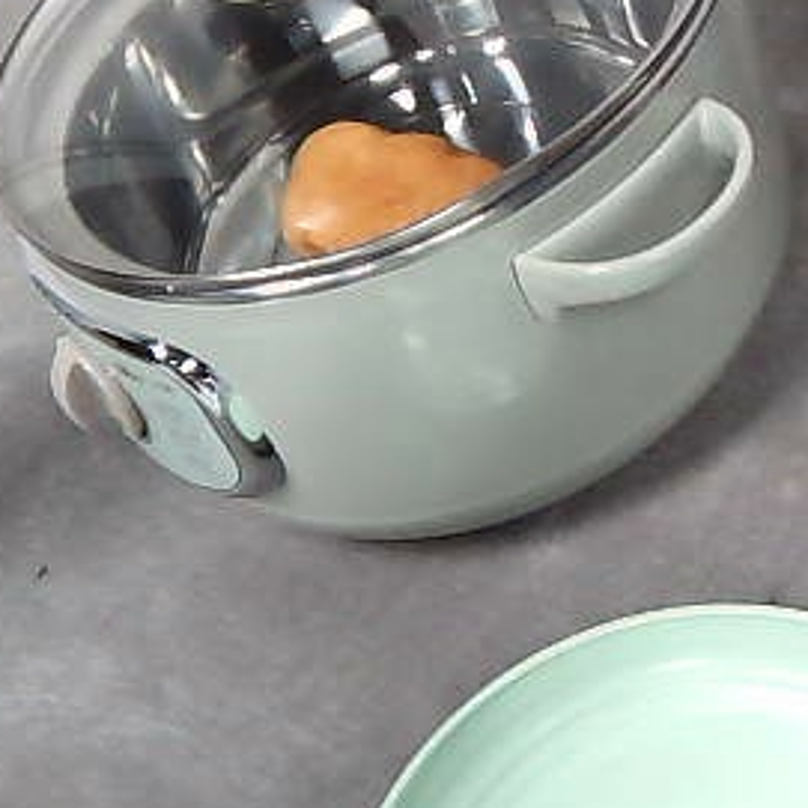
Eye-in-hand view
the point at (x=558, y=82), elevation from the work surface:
6.7 centimeters
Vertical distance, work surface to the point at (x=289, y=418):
9.0 centimeters
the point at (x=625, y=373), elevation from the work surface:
6.6 centimeters
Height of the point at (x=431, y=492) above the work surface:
4.9 centimeters
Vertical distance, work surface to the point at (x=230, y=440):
8.2 centimeters
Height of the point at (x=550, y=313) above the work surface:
10.2 centimeters
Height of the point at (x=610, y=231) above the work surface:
11.2 centimeters
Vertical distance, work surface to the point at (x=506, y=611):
0.0 centimeters
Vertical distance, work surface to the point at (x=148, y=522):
0.0 centimeters
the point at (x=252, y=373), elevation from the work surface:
10.8 centimeters
